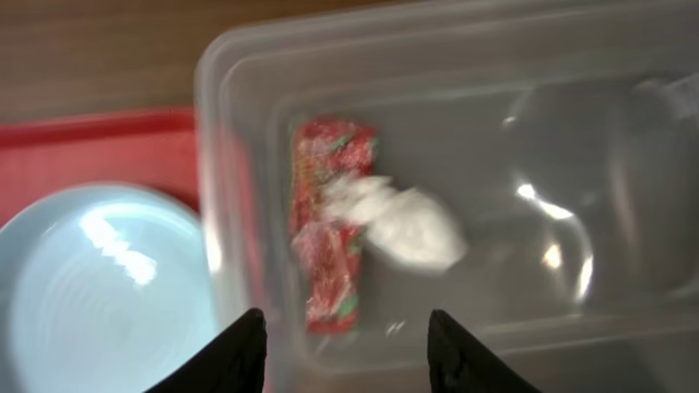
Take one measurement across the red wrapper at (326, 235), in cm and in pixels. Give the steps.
Real size ≈ 13.8 cm
Edges: (320, 332), (335, 119)
Size in pixels = √((335 - 320)² + (332 - 119)²) = 214 px
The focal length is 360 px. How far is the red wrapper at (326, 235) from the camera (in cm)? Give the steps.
Distance = focal length × real size / size in pixels = 360 × 13.8 / 214 = 23.2 cm
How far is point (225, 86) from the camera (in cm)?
14.3
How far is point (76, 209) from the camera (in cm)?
23.4
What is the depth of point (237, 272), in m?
0.144
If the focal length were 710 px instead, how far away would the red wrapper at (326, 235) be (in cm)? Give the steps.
Distance = focal length × real size / size in pixels = 710 × 13.8 / 214 = 45.8 cm
